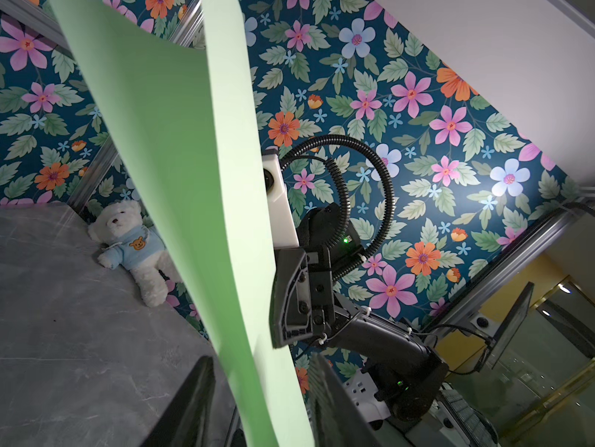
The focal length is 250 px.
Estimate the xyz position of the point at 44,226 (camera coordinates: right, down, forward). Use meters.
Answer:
(-0.640, 0.007, 0.550)

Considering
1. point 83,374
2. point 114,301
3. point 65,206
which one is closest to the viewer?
point 83,374

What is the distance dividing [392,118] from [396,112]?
1.7 cm

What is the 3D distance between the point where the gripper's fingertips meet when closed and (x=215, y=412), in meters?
0.629

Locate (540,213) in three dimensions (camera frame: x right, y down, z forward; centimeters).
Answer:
(60.2, -2.3, 71.5)

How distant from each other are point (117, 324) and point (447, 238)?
2.801 ft

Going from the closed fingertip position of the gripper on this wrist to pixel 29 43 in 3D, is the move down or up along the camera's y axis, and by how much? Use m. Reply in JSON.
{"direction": "up", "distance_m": 0.351}

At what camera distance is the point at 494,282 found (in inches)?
28.05

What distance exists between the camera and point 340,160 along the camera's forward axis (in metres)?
0.699

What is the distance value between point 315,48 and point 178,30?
37.0cm

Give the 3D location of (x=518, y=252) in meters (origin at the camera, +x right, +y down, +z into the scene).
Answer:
(0.546, 0.069, 0.704)

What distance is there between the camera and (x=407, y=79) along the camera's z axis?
2.219ft

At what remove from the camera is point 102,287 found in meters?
0.564

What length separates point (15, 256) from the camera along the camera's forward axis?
0.448 metres

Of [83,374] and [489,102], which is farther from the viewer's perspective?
[489,102]

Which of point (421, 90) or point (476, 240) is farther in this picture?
point (476, 240)

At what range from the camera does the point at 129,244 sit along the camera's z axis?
0.643 metres

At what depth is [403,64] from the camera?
0.673 meters

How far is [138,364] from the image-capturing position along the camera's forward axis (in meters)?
0.502

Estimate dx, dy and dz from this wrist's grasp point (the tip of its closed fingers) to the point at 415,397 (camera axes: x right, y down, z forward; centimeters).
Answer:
(19.8, 21.0, 33.3)

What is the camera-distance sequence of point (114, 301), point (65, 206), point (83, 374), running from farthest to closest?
point (65, 206) → point (114, 301) → point (83, 374)

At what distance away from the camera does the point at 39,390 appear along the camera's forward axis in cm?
34.4

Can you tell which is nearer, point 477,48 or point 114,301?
point 114,301

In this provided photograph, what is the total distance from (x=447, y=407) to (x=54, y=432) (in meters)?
0.784

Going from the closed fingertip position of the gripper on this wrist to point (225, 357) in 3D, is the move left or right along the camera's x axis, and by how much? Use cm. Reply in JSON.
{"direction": "left", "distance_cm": 1.9}

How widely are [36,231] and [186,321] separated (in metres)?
0.436

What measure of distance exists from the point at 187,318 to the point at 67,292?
363 mm
